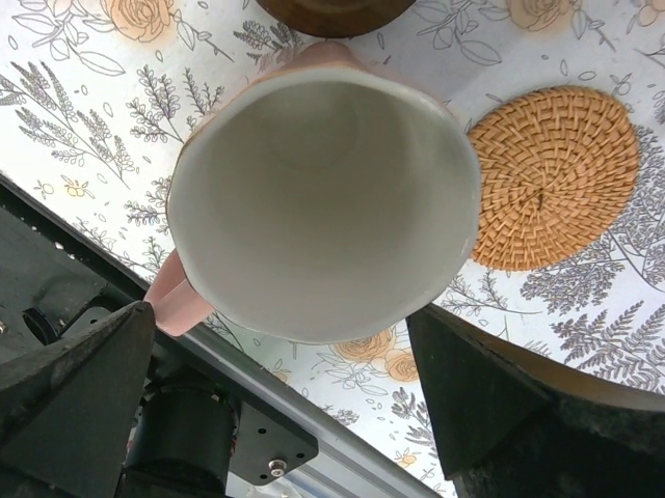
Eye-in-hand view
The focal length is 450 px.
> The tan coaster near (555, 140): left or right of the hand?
right
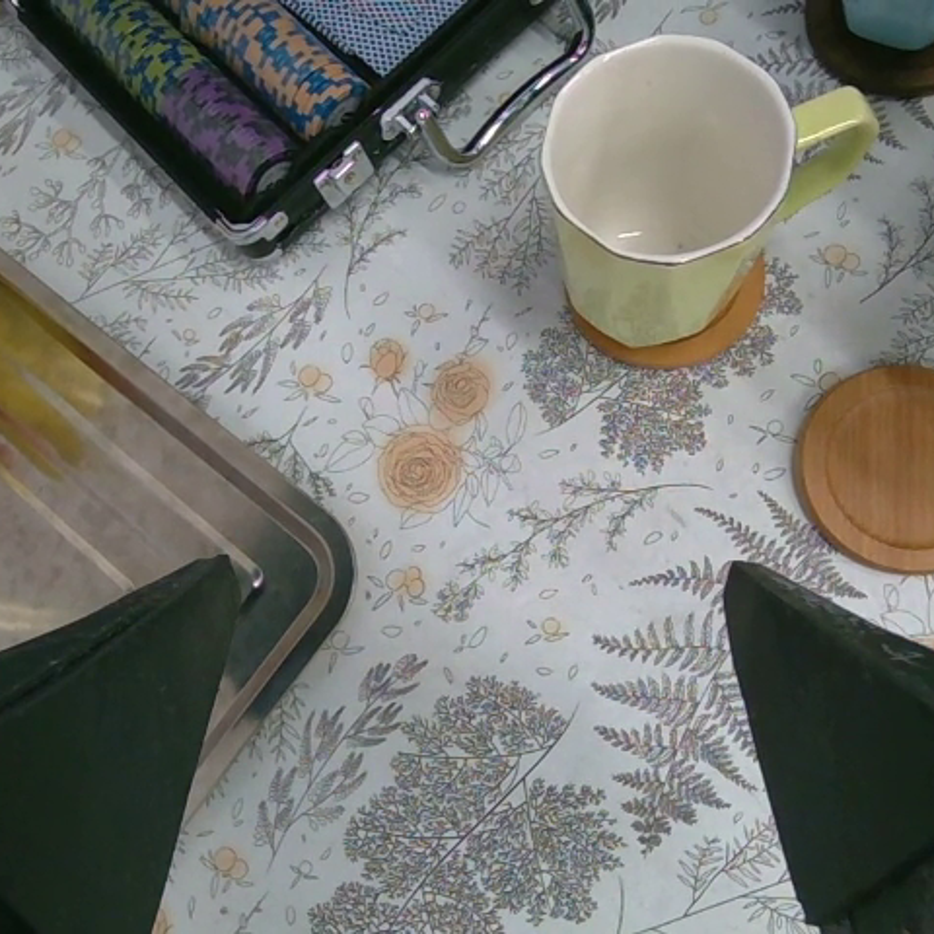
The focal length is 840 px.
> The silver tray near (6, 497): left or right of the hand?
left
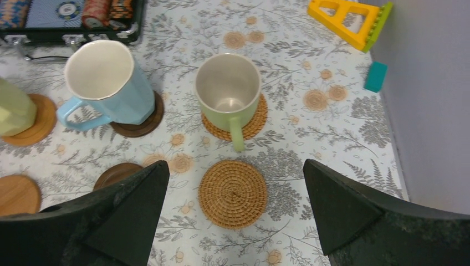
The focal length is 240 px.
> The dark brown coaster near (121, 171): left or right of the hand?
left
